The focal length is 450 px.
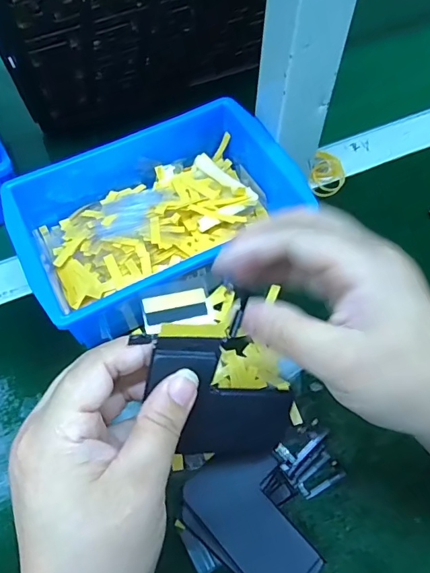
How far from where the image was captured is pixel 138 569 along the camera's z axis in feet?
0.527

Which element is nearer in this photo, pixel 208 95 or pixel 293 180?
pixel 293 180

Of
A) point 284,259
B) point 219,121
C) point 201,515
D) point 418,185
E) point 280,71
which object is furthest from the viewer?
point 418,185

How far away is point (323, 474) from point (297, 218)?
0.174m

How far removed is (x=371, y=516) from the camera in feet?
0.890

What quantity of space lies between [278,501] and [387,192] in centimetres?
28.5

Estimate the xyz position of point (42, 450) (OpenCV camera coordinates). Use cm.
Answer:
(-6.3, 6.0, 16.0)

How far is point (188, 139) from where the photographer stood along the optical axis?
0.382m

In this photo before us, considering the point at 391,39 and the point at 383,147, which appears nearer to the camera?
the point at 383,147

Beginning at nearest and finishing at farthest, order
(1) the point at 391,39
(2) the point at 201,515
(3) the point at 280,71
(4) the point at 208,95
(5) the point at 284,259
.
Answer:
(5) the point at 284,259 < (2) the point at 201,515 < (3) the point at 280,71 < (4) the point at 208,95 < (1) the point at 391,39

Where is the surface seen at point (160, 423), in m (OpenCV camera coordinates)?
(-0.022, 0.056, 0.180)

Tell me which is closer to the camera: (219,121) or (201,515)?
(201,515)

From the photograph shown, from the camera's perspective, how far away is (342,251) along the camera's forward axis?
187 mm

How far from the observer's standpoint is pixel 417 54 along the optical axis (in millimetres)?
1817

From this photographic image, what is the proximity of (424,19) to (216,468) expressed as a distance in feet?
6.450

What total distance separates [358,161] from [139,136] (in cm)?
20.7

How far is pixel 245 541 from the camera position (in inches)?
9.32

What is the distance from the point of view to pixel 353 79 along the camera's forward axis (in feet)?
6.714

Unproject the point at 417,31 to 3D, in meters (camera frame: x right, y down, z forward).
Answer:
(0.772, -0.974, 1.760)

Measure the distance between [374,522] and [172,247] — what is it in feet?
0.743

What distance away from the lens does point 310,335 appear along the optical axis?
0.183 m

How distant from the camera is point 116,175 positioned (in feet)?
1.238

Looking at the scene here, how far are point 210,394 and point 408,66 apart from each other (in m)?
2.093
